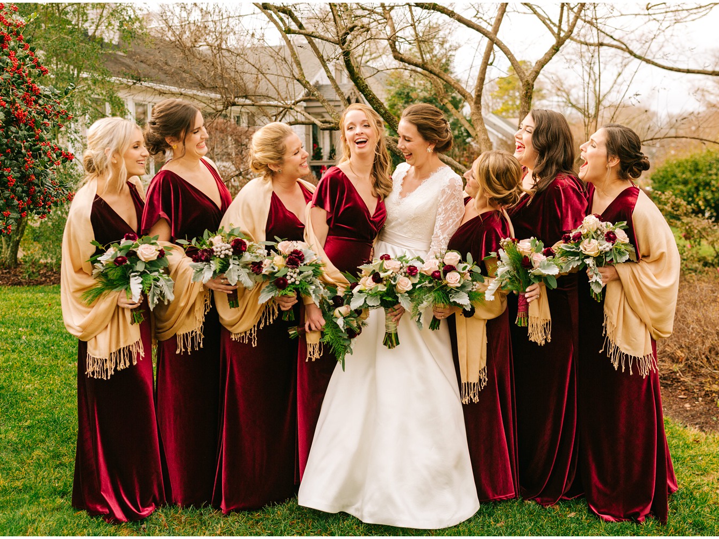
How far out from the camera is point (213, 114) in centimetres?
1045

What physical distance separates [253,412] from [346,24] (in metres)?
5.02

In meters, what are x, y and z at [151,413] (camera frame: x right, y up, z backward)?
(-1.41, -0.98, -4.27)

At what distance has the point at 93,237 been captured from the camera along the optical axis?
13.5ft

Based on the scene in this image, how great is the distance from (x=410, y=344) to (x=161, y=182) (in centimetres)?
199

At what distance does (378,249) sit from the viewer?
4.41 meters

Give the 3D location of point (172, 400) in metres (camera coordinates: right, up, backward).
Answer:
(-1.29, -0.90, -4.35)

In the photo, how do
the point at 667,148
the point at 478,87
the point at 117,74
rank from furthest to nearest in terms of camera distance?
the point at 667,148
the point at 117,74
the point at 478,87

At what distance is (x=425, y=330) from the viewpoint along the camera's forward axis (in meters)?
4.22

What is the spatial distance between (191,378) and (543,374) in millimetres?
2484

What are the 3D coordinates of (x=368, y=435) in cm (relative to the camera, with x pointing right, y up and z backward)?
(6, -111, -418)

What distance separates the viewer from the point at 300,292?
401 centimetres

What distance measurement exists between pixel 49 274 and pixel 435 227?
427 inches

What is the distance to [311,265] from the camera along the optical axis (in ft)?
13.1

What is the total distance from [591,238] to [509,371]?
1133mm

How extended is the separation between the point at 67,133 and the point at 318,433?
32.9ft

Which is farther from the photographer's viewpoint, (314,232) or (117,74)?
(117,74)

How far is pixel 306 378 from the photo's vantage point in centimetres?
435

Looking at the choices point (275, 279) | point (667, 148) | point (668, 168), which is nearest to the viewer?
point (275, 279)

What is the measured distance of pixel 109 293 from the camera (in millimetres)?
4095

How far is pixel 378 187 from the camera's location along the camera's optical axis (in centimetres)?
440

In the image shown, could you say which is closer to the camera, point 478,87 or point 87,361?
point 87,361

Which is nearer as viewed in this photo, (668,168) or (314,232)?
(314,232)
